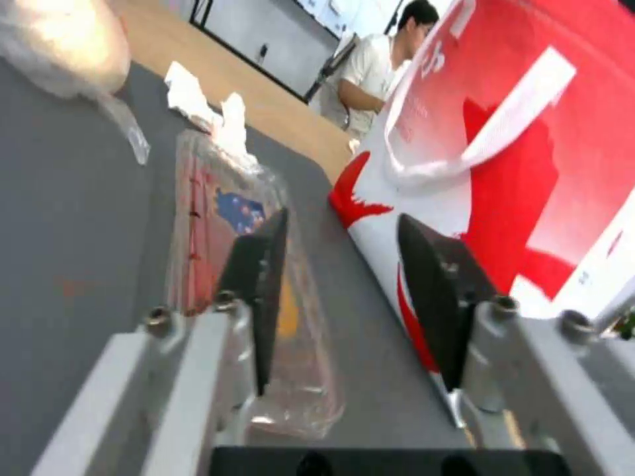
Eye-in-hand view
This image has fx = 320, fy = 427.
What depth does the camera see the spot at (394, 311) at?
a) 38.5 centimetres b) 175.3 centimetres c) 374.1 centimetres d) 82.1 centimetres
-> a
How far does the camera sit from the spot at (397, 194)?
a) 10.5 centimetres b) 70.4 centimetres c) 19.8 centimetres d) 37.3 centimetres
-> d
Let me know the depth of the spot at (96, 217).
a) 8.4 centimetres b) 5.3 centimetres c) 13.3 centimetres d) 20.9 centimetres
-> d
